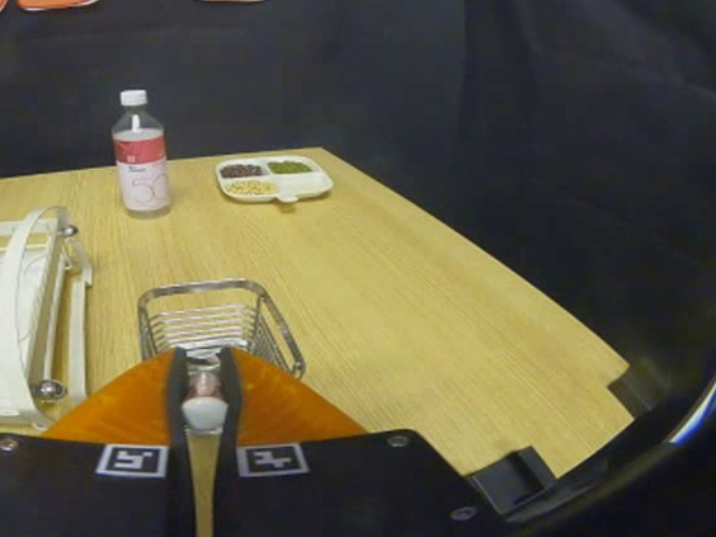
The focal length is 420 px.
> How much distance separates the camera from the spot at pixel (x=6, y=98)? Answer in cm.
43.1 centimetres
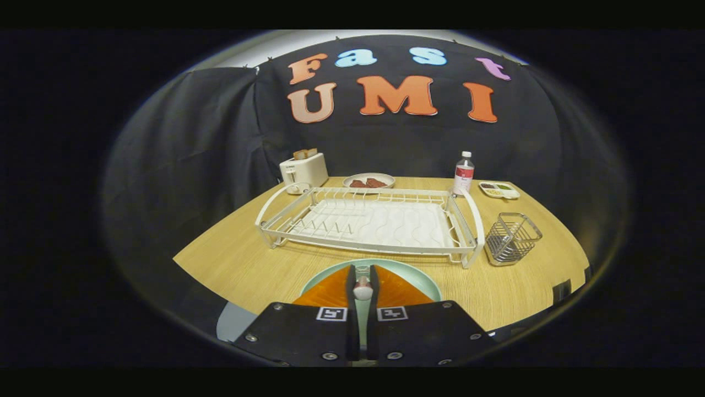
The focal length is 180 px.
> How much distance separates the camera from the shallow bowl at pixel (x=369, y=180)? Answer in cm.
70.8 centimetres
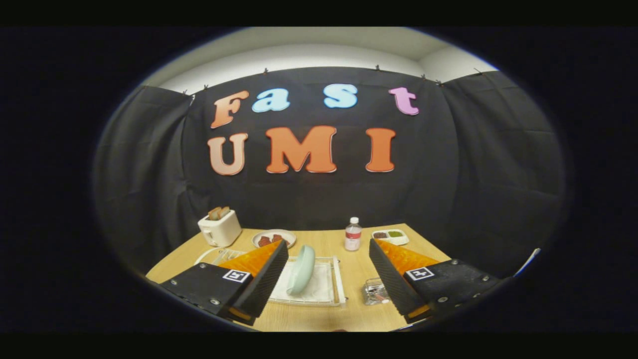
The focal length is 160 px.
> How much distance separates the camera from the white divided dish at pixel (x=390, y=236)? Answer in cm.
67.7 centimetres
